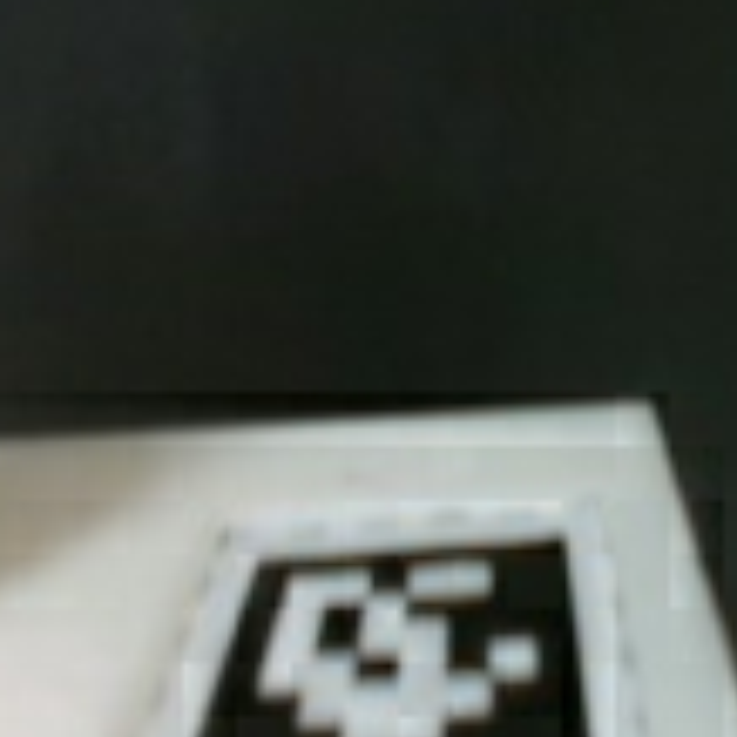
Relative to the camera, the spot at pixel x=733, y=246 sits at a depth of 5.1in.
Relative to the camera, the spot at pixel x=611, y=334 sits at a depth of 5.2in.
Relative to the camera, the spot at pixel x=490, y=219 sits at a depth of 5.2in.
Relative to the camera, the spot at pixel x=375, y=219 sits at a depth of 5.3in.
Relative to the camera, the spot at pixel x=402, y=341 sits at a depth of 5.3in.
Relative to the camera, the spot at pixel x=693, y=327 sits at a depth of 5.2in.
